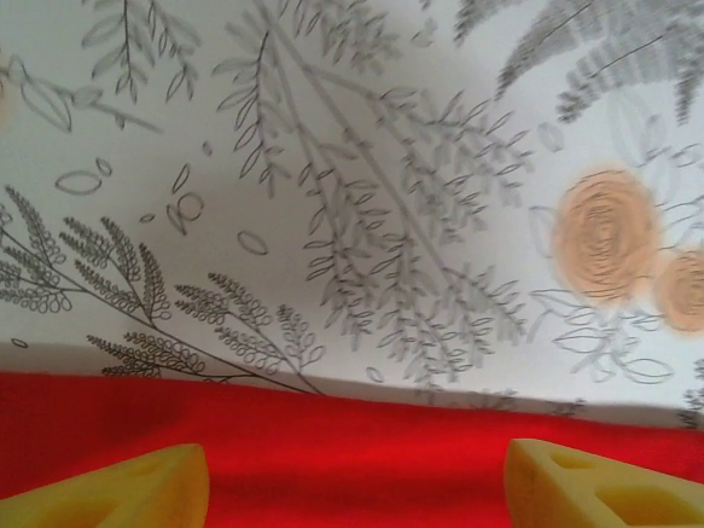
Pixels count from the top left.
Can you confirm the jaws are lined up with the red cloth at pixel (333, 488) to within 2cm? no
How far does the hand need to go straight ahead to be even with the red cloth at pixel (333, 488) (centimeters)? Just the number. 2.0
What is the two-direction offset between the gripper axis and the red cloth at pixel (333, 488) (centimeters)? 0.5 to the left and 3.0 down
